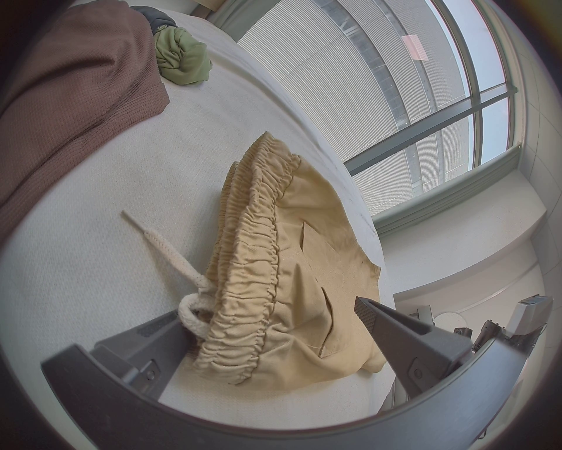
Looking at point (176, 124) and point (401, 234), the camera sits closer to point (176, 124).
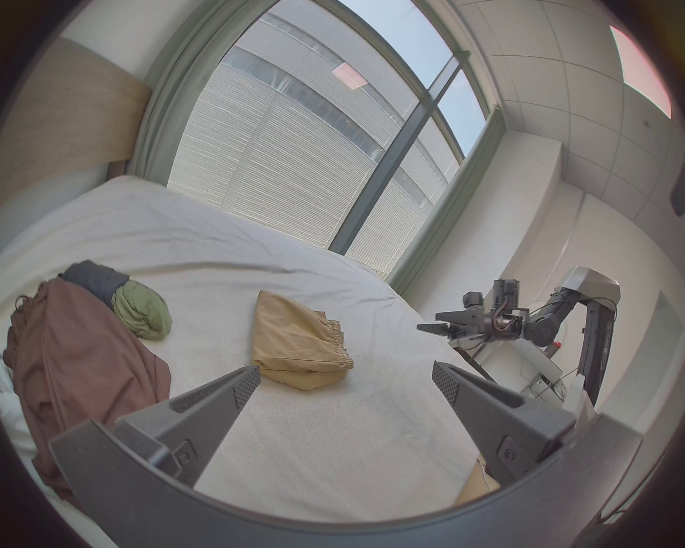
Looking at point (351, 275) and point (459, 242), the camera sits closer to point (351, 275).
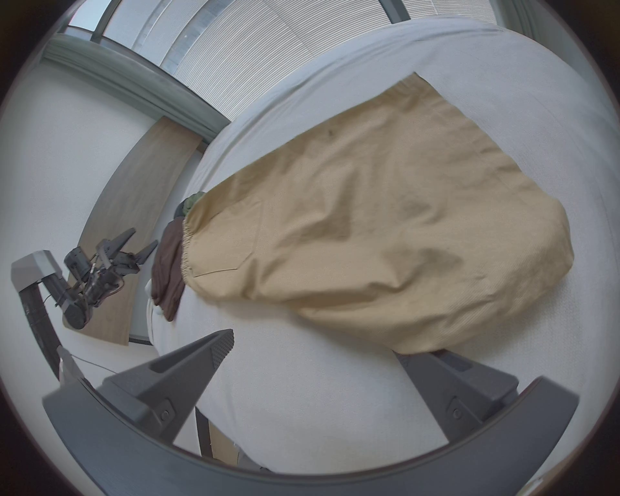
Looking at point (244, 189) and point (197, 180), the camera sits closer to point (244, 189).
